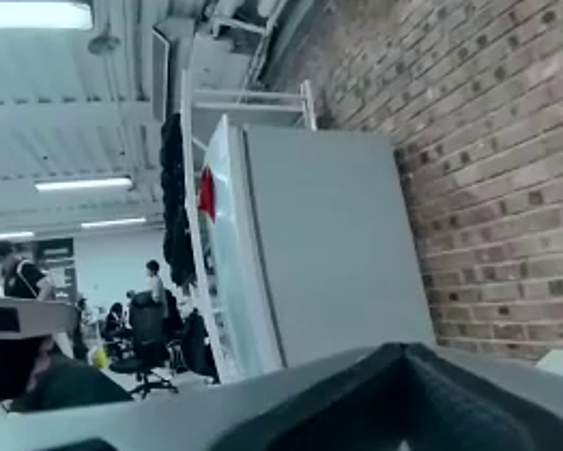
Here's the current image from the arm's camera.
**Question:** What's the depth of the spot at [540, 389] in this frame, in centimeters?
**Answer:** The depth is 6.1 cm.

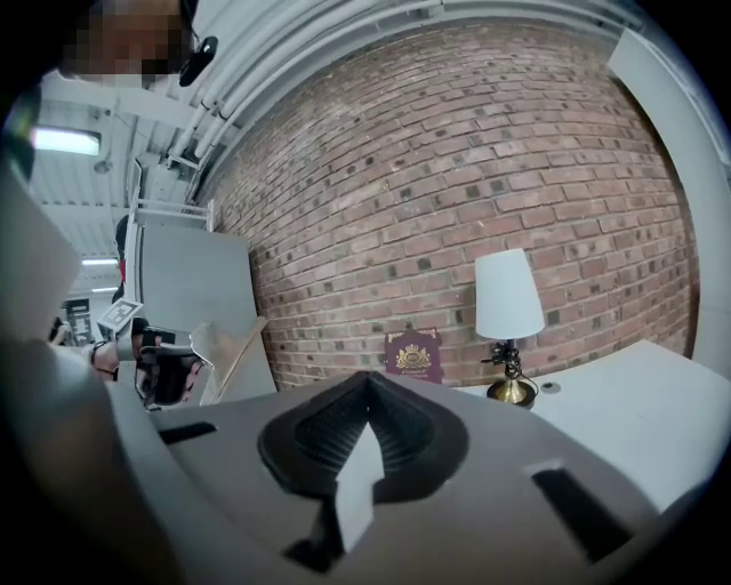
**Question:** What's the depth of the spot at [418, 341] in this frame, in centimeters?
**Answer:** The depth is 47.0 cm.

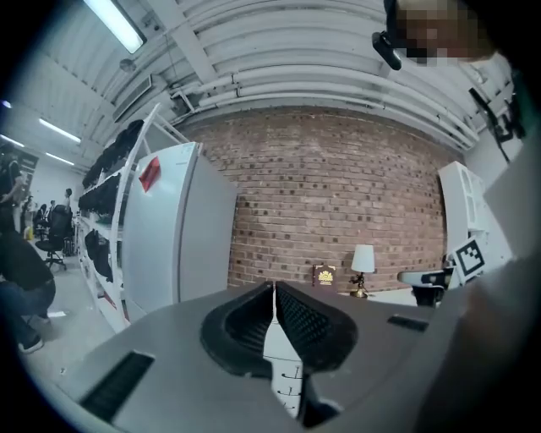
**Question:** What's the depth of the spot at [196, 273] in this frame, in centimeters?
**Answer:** The depth is 56.4 cm.

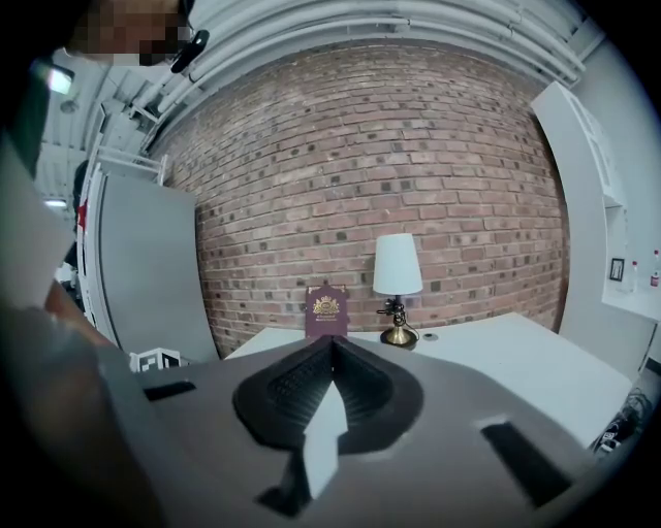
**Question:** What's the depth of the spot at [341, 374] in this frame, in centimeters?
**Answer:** The depth is 9.3 cm.

